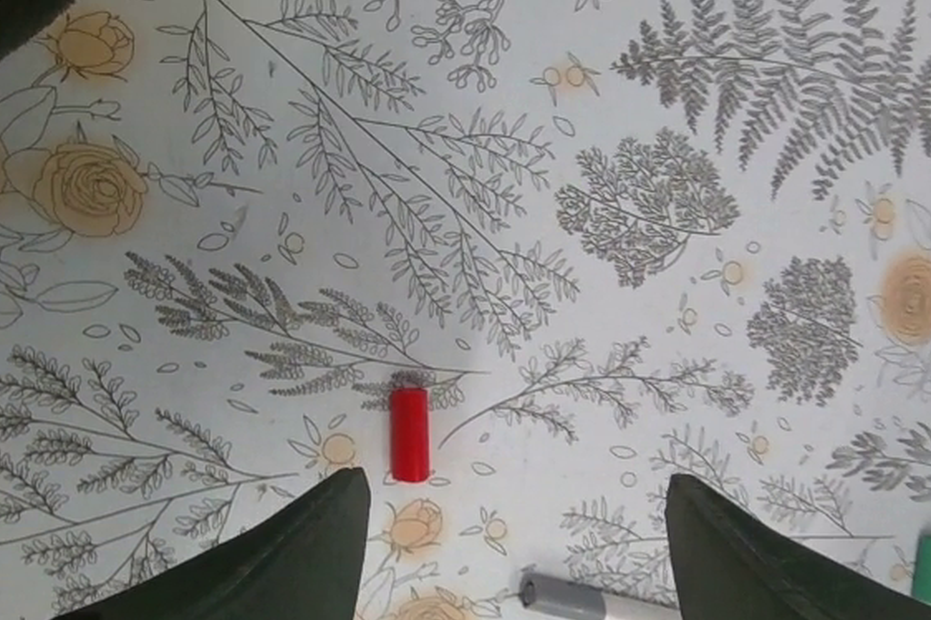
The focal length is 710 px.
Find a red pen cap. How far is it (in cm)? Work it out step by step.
Location: (408, 400)
Opposite edges: (409, 388), (411, 481)
Span in pixels = sqrt((411 - 409)^2 + (481 - 388)^2) = 93 px
Actual span ≈ 3.1 cm
Depth = focal length * actual span / span in pixels = 710 * 3.1 / 93 = 23.7 cm
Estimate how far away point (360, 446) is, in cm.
23.8
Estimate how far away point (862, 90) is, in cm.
29.1
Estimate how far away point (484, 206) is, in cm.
24.2
